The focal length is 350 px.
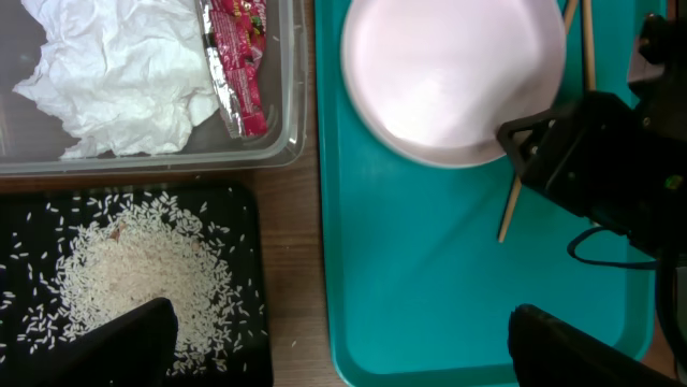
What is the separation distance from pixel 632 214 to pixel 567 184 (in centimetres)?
3.6

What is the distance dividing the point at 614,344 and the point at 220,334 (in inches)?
14.83

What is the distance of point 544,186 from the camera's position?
0.210 m

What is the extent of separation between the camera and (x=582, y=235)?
32.4 centimetres

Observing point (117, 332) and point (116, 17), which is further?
point (116, 17)

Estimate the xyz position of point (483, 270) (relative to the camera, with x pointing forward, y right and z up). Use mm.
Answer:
(321, 128, -70)

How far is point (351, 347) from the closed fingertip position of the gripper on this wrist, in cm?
24.9

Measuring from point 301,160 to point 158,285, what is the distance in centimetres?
16.5

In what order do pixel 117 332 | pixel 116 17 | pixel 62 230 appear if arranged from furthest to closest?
1. pixel 62 230
2. pixel 116 17
3. pixel 117 332

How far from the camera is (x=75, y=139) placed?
0.285 meters

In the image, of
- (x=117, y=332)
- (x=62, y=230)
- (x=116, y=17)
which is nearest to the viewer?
(x=117, y=332)

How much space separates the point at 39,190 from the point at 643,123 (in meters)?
0.443

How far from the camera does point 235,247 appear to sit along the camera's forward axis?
30.5 cm

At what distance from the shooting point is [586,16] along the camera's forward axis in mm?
305

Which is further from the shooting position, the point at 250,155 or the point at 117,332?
the point at 250,155

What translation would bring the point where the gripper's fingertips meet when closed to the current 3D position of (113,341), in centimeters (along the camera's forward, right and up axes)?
(-2.5, -4.6, 0.4)

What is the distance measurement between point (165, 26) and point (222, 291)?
21.9cm

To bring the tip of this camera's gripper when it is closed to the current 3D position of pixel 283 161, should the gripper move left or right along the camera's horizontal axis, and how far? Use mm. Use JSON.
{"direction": "left", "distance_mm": 51}

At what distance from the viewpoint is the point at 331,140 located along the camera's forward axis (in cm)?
29.9

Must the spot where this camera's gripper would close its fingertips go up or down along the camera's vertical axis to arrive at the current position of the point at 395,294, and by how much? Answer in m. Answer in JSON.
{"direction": "down", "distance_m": 0.057}

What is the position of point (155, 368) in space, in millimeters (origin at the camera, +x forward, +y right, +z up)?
(86, -47, -43)

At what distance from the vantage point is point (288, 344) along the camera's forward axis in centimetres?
31.9

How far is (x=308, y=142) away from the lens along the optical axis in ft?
0.996

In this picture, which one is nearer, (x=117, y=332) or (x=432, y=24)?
(x=117, y=332)

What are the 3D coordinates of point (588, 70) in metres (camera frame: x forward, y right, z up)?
(0.309, 0.219, 0.111)

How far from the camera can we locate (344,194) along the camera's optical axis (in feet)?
1.010

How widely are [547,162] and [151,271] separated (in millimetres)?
316
